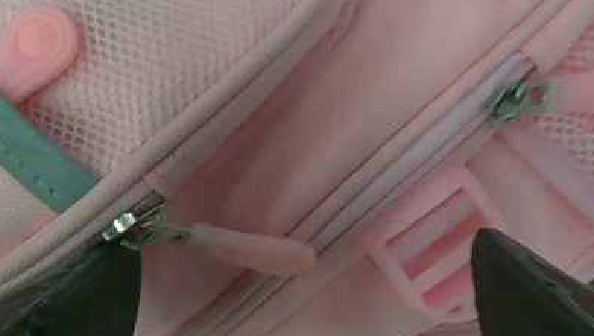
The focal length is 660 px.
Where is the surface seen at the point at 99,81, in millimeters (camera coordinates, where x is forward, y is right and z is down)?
(129, -38, -17)

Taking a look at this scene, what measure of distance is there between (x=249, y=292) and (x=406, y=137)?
0.171 feet

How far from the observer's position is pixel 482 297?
5.48 inches

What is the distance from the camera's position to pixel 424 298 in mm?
172

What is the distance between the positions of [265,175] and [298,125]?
1.4cm

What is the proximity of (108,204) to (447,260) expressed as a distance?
0.088 m

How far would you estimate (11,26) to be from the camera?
0.128 metres

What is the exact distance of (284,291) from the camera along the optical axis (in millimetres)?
164

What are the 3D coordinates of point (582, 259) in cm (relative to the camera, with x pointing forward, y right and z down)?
(17.0, 7.5, 2.4)

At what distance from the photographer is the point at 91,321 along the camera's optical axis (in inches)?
4.57

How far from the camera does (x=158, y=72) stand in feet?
0.427

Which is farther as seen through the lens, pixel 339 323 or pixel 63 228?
pixel 339 323

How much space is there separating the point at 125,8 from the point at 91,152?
0.030 metres

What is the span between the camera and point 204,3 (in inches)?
5.37

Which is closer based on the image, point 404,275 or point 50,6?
point 50,6

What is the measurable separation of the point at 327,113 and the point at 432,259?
0.048 metres

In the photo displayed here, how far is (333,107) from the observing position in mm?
151

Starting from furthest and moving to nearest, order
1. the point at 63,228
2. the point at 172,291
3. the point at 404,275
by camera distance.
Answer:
the point at 404,275 → the point at 172,291 → the point at 63,228

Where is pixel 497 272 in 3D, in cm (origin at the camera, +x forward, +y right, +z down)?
(12.9, 4.0, 2.1)

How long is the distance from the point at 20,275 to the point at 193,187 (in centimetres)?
3.9

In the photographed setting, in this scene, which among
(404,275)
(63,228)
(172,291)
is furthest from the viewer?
(404,275)

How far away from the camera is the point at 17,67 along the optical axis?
12.7 cm
